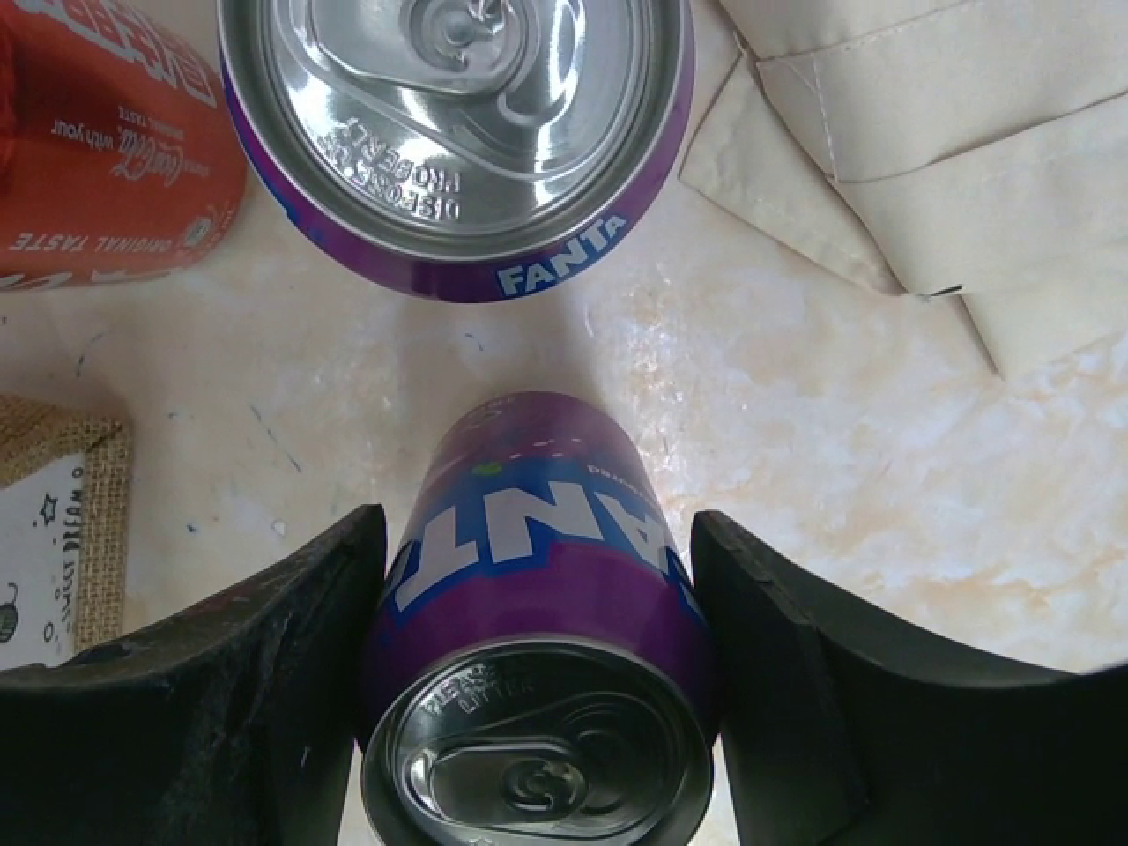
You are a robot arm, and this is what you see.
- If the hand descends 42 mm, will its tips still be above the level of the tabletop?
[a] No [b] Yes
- b
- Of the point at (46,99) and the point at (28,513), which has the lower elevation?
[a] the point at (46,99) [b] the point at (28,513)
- b
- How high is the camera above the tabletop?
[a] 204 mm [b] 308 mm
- a
